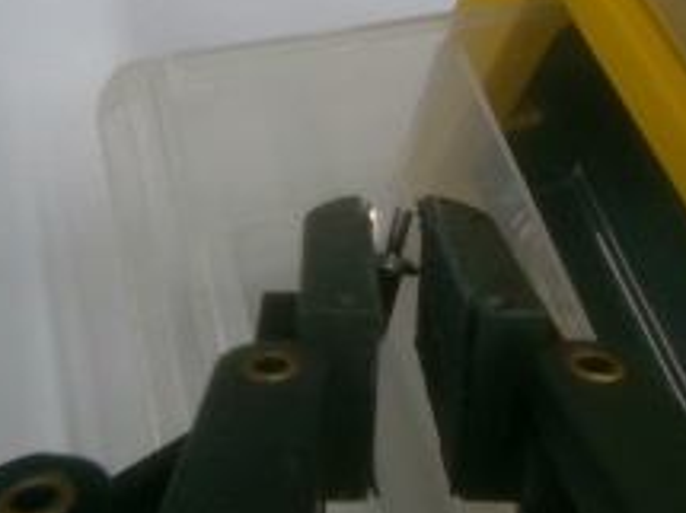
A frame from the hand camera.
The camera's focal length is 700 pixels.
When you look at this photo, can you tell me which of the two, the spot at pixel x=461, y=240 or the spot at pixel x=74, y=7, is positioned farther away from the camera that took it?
The spot at pixel x=74, y=7.

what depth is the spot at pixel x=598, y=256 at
Approx. 22.3 cm.

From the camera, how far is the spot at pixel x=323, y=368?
Approx. 7.2 cm.

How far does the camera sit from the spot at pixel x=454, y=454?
Approx. 8.3 cm.

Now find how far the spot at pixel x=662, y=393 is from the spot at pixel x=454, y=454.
Approx. 2.5 cm.

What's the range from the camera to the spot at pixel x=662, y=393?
Approx. 6.9 cm.

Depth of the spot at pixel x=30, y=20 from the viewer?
Approx. 26.6 cm.

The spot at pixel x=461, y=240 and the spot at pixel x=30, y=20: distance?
Approx. 24.1 cm.

